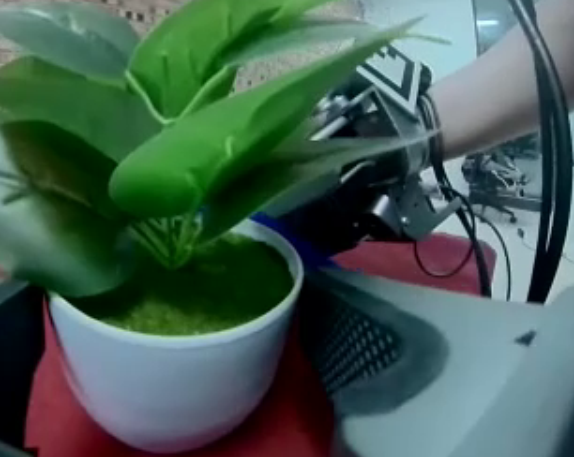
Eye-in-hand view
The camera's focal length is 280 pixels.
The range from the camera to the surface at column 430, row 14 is 318.7 centimeters.
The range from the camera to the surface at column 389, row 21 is 342.7 centimeters.
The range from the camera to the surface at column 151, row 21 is 121.0 centimeters.
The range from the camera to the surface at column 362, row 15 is 351.9 centimeters.
